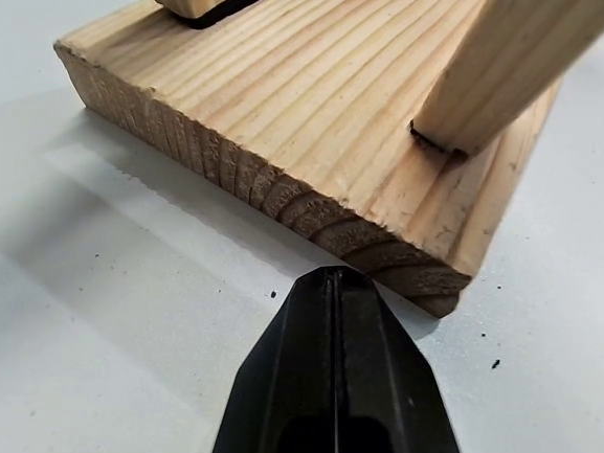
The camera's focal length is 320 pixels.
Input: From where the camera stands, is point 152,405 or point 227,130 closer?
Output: point 152,405
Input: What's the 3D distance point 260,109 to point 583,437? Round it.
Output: 13 cm
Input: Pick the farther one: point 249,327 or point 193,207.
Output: point 193,207
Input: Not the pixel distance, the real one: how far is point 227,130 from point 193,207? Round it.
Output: 3 cm
